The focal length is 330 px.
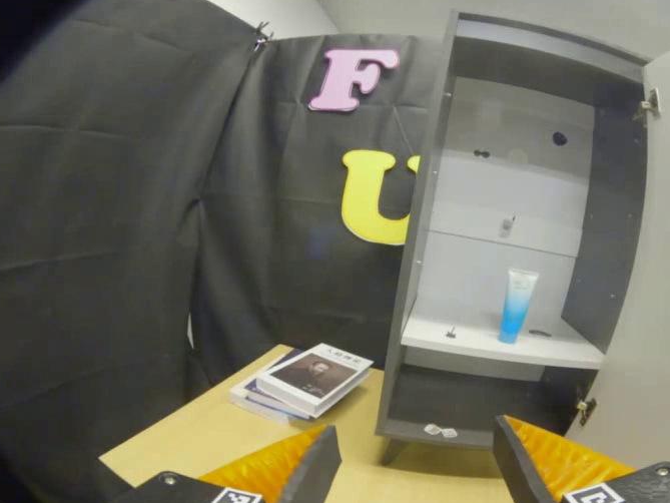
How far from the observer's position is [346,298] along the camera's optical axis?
105.9cm

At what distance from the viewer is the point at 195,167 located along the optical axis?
1.085 m

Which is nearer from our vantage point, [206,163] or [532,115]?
[532,115]

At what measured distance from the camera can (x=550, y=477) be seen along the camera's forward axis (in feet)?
0.210

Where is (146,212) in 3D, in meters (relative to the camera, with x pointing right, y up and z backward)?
(-0.640, 0.151, -0.931)

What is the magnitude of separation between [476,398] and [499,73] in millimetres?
872

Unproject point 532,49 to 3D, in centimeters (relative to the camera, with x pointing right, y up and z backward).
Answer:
(30.5, 41.7, -37.3)

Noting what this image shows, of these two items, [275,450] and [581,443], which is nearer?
[275,450]

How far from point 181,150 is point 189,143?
0.047 meters

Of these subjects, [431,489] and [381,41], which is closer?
[431,489]

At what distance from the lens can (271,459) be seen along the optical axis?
10.5 cm

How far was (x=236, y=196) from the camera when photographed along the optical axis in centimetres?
113.1

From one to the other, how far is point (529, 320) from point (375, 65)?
1.113m

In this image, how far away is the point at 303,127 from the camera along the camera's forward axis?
1.098 meters

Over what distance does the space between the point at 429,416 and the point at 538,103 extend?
88.9 cm

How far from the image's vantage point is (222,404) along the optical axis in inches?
28.18

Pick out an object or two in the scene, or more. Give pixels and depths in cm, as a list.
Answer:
- cabinet [417,237]: 43.8 cm
- tube [517,305]: 45.6 cm

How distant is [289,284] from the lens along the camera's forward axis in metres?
1.114
